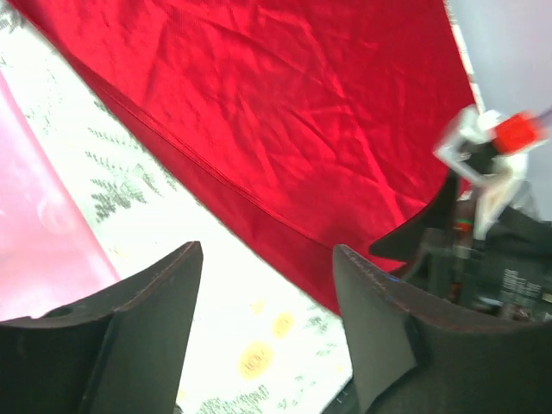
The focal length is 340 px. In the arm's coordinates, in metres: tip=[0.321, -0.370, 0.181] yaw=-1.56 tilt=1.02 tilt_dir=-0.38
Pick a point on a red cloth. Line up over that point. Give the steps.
Red cloth: pixel (297, 112)
Where the gripper would land: (170, 237)
Error right in the image ≈ 0.123 m
Error up in the image ≈ 0.123 m
Image right, in the arm's axes = (cos(yaw), sin(yaw)) = (cos(-1.56), sin(-1.56)) = (0.011, -1.000)
Image up, in the arm's axes = (-sin(yaw), cos(yaw)) = (1.000, 0.011)
Move = error right × image right + error up × image up = 0.123 × (0.011, -1.000) + 0.123 × (1.000, 0.011) = (0.124, -0.122) m
New position = tip + move = (0.321, -0.370) + (0.124, -0.122) = (0.445, -0.492) m
Length of the move = √(0.124² + (-0.122)²) = 0.174 m
Already lined up (within 0.02 m)? 0.174 ≥ 0.02, so no
